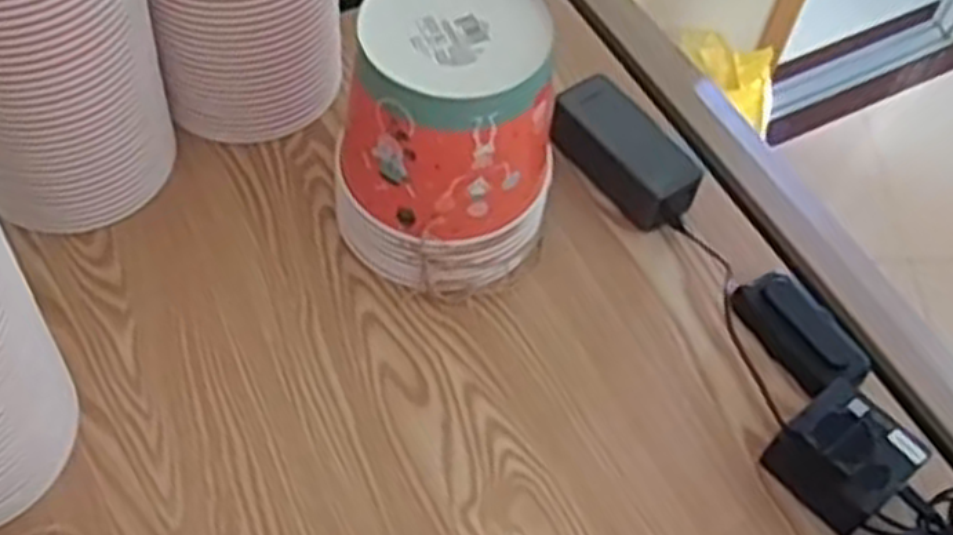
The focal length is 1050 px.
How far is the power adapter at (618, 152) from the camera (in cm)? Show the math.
Edge pixels: (563, 90), (684, 213)
Physical size ≈ 14.0 cm
Size in pixels = √((684 - 563)² + (213 - 90)²) = 173 px
Depth = focal length × physical size / size in pixels = 1050 × 14.0 / 173 = 85.0 cm
